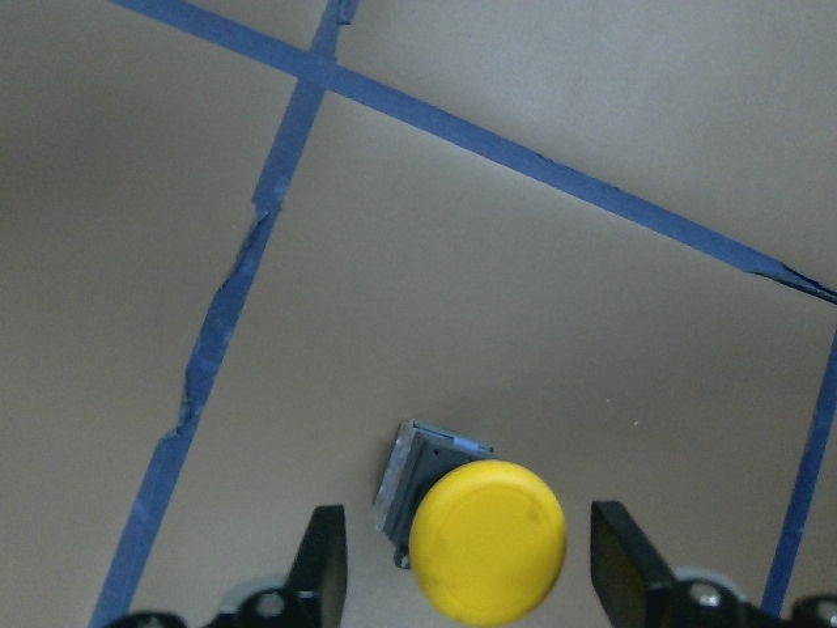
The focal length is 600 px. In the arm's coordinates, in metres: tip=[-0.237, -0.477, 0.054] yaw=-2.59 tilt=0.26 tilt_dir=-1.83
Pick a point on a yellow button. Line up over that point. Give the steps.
Yellow button: pixel (487, 540)
Where the gripper would land: (467, 537)
Error right in the image ≈ 0.002 m
Error up in the image ≈ 0.003 m
Image right, in the arm's axes = (cos(yaw), sin(yaw)) = (cos(-2.59), sin(-2.59)) = (-0.852, -0.524)
Image up, in the arm's axes = (-sin(yaw), cos(yaw)) = (0.524, -0.852)
Move = error right × image right + error up × image up = 0.002 × (-0.852, -0.524) + 0.003 × (0.524, -0.852) = (0.000, -0.004) m
Goal = tip + move = (-0.237, -0.477) + (0.000, -0.004) = (-0.237, -0.481) m
Length of the move = √(0.000² + (-0.004)²) = 0.004 m
Lined up before moving (within 0.02 m)? 0.004 < 0.02, so yes
